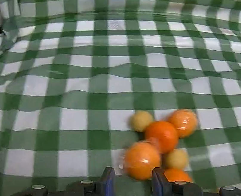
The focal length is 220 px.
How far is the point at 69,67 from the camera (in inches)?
13.05

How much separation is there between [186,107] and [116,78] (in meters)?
0.11

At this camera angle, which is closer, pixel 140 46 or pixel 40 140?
pixel 40 140

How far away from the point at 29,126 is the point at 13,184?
0.08 metres

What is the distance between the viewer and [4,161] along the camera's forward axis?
0.22 metres

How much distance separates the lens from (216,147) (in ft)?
0.86

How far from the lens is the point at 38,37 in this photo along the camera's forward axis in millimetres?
395

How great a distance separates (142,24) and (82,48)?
0.14 metres

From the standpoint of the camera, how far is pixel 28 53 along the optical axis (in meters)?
0.36

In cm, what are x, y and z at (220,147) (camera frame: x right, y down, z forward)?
(12.9, 6.3, 26.2)

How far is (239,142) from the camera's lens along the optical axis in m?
0.27

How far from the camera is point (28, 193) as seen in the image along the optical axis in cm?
8.3

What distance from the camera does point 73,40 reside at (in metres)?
0.39

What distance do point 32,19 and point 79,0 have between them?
103mm

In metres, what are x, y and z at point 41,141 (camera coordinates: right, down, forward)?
(-0.093, 0.049, 0.246)

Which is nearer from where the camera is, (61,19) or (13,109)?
(13,109)

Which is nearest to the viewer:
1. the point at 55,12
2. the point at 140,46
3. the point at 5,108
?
the point at 5,108

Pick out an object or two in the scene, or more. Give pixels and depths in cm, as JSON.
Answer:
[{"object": "green-checked cloth", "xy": [171, 53], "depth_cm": 37.7}]
